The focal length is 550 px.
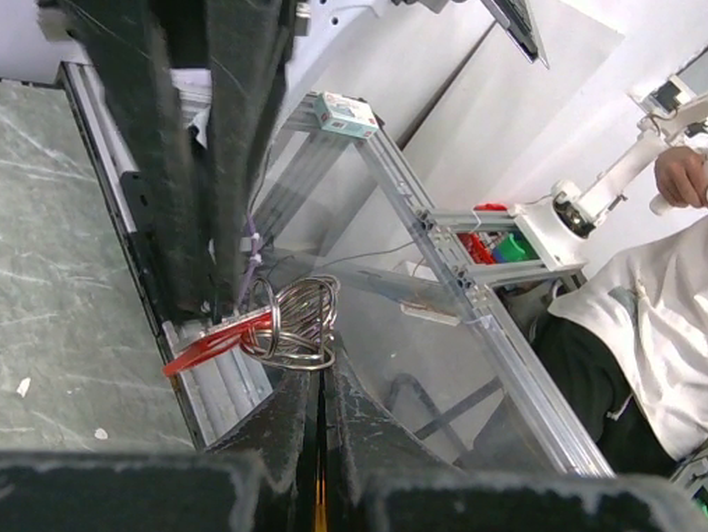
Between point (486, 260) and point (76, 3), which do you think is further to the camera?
point (486, 260)

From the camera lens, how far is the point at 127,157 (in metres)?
0.63

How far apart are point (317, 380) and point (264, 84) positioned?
68mm

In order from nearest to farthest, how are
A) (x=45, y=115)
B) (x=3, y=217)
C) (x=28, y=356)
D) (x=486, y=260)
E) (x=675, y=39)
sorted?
1. (x=28, y=356)
2. (x=3, y=217)
3. (x=45, y=115)
4. (x=486, y=260)
5. (x=675, y=39)

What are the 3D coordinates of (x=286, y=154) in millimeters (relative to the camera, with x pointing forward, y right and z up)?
(975, -120, 200)

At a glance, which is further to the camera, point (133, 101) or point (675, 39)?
point (675, 39)

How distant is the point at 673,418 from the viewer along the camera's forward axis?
3.184ft

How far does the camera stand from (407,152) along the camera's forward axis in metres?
1.56

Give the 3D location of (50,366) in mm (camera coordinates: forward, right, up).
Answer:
(438, -252, -84)

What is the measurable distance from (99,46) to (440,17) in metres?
1.19

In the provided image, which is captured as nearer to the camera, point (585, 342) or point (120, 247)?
point (120, 247)

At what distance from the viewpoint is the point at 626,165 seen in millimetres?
999

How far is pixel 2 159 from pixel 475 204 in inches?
73.45

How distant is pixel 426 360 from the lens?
887 millimetres

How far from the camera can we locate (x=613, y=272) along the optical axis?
107.7 centimetres

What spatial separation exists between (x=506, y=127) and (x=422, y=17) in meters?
0.74

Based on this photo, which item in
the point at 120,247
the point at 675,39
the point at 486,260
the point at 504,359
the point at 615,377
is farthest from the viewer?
the point at 675,39

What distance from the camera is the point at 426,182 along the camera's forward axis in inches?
70.26

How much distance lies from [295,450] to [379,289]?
0.90 meters

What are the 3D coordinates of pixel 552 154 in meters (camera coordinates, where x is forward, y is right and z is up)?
(2.204, 0.780, 0.441)

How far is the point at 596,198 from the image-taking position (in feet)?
3.41

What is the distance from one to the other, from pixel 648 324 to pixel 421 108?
2.462 ft

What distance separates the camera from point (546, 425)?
791mm
